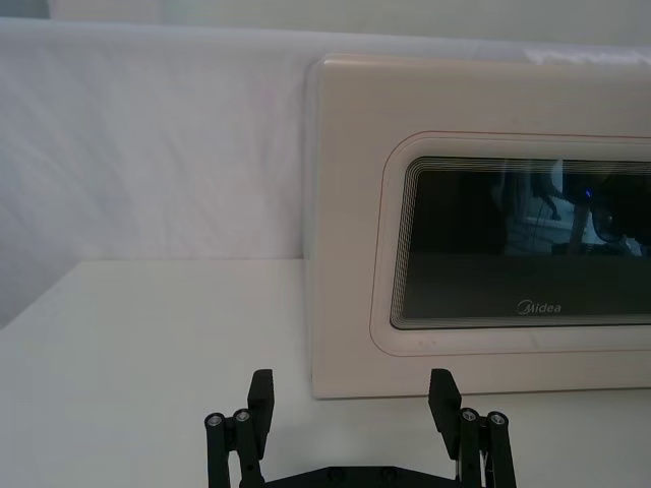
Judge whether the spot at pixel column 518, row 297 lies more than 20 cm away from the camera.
yes

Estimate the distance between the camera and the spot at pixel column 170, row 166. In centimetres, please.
about 51 cm

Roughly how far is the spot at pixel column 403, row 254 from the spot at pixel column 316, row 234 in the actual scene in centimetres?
about 6 cm

